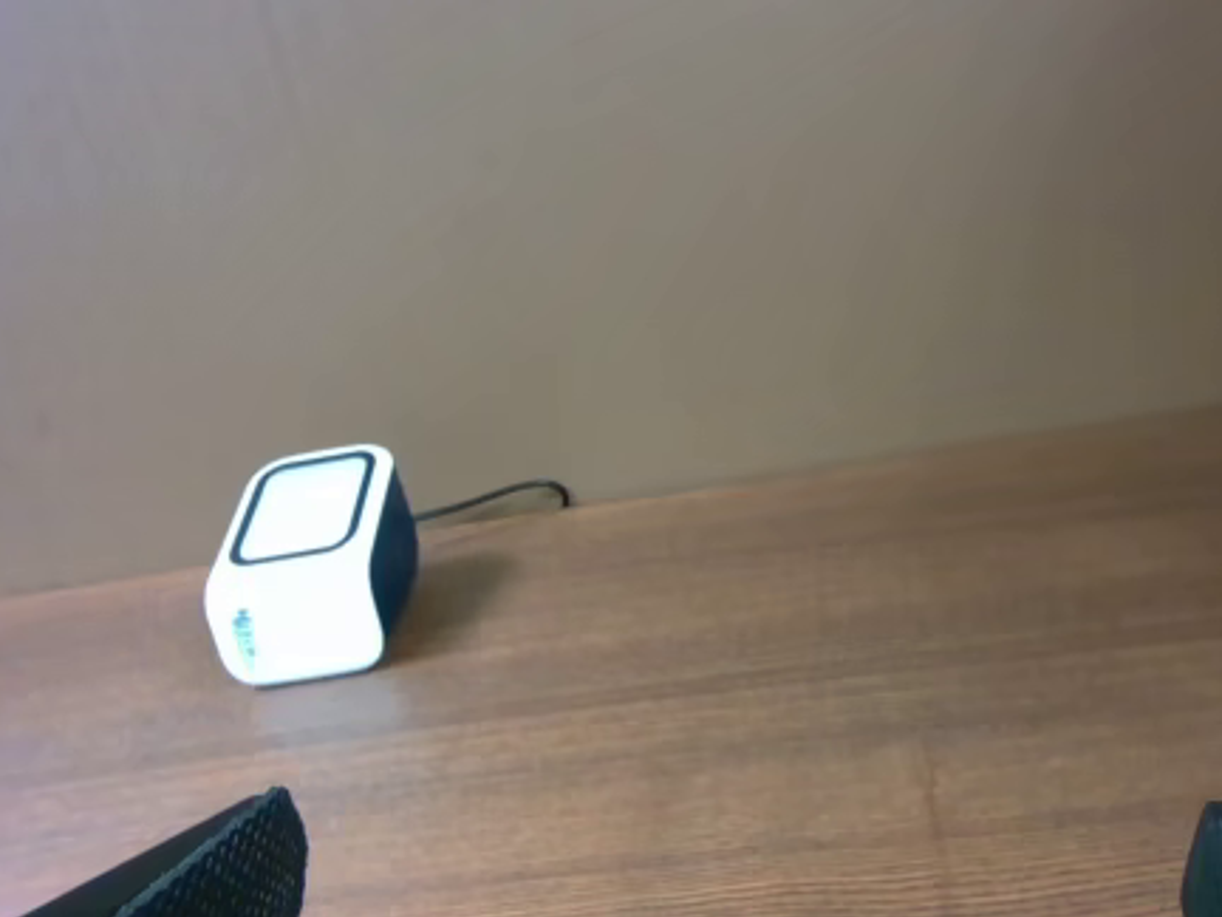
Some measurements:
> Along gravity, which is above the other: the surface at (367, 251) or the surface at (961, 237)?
the surface at (367, 251)
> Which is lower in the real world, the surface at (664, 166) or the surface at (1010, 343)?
the surface at (1010, 343)
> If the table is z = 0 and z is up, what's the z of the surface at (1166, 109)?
approx. 189 millimeters
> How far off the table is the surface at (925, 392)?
approx. 40 millimeters
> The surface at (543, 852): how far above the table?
approx. 0 millimeters
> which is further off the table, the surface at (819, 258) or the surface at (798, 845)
the surface at (819, 258)
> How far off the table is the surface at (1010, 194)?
approx. 156 millimeters
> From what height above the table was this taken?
approx. 255 millimeters
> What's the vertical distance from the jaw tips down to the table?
approx. 183 millimeters
